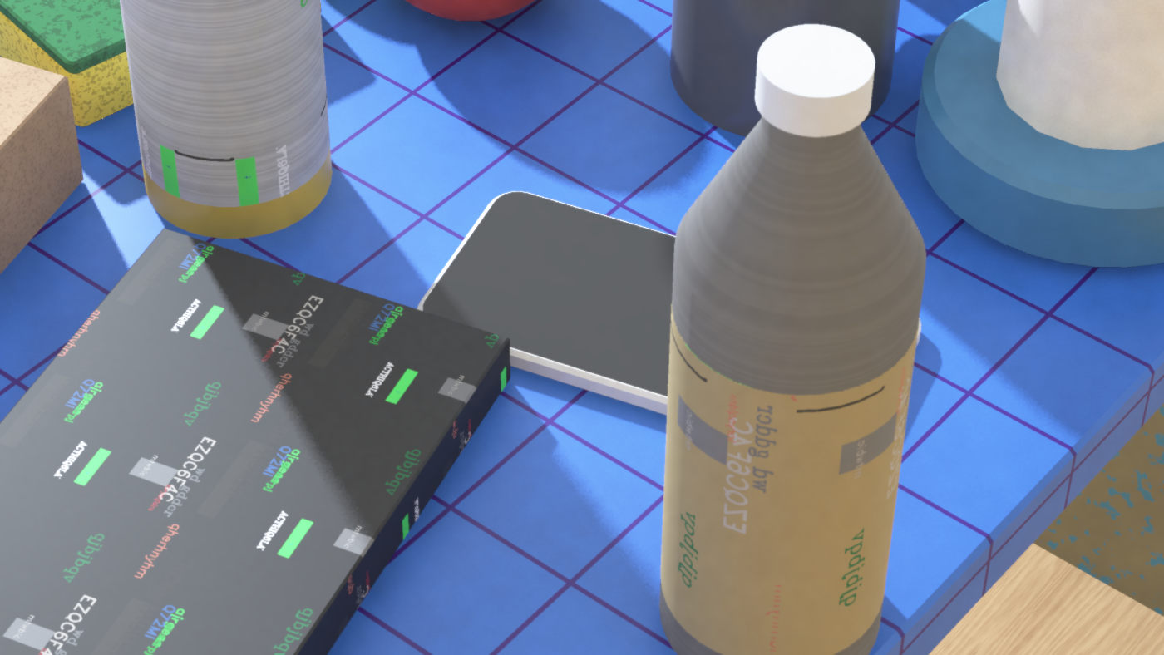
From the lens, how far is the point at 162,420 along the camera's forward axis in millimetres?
883

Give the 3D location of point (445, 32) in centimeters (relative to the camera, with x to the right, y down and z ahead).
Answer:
(-5.3, -11.4, 106.2)

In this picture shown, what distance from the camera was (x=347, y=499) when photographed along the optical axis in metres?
0.859

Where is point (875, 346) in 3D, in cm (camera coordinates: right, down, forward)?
(7.9, 0.5, 73.5)

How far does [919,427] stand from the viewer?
911 millimetres

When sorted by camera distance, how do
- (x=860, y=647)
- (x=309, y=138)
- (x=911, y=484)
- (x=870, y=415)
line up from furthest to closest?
(x=309, y=138) → (x=911, y=484) → (x=860, y=647) → (x=870, y=415)

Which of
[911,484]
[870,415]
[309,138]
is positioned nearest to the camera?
[870,415]

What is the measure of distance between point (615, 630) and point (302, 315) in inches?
6.26

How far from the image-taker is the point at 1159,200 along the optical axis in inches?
37.20

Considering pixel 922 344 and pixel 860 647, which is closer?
pixel 860 647

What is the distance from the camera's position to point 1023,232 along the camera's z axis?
3.159ft

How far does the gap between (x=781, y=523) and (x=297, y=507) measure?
0.166 m

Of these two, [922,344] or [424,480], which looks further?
[922,344]

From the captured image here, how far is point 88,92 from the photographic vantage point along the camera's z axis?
1008 millimetres

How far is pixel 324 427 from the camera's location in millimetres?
881

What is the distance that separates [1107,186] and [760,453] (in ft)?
0.803

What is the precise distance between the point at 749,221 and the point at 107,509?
0.815ft

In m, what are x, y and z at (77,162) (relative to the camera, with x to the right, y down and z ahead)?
(-0.181, -0.059, 0.989)

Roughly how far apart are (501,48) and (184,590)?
30.5cm

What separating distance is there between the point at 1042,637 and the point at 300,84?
1.201 metres

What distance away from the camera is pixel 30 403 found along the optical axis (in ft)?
2.913

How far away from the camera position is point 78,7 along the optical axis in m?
1.020

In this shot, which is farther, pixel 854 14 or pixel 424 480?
pixel 854 14
